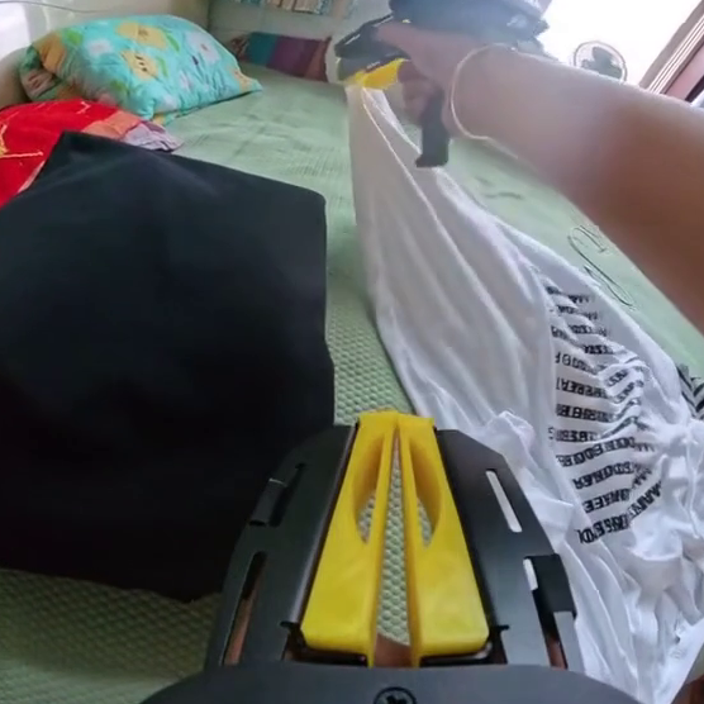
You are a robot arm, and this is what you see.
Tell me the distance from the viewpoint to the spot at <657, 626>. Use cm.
about 21.1cm

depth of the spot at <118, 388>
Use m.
about 0.172m

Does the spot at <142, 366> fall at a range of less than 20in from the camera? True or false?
true

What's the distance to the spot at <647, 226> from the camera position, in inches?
about 52.5in

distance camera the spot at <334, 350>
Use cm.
about 33.7cm

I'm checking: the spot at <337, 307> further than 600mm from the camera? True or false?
false

